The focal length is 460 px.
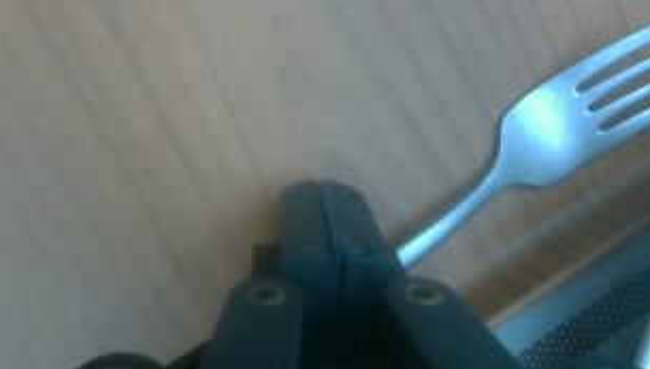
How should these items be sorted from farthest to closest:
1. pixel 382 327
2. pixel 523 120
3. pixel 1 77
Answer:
pixel 523 120
pixel 1 77
pixel 382 327

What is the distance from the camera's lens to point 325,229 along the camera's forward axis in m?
0.080

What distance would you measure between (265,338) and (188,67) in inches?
2.78

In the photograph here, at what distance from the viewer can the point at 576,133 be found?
12.9 centimetres

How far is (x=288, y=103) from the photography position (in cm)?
11.2

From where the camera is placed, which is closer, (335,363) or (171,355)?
(335,363)

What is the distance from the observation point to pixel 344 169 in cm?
11.6

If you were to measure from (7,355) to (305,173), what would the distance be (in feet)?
0.269

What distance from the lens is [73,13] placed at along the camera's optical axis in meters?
0.099

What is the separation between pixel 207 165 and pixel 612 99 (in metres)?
0.108

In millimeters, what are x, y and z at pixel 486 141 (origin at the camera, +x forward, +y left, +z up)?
(125, -42, 11)

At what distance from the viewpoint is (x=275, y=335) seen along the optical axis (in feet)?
0.198

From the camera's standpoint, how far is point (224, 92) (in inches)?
4.26

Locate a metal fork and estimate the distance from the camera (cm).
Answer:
(561, 131), 12.8 cm

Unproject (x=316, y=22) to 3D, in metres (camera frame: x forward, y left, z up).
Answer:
(0.112, 0.002, 0.039)

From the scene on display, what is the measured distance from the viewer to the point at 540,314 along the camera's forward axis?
123 millimetres

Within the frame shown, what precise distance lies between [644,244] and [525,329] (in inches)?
1.59

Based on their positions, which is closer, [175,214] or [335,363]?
[335,363]
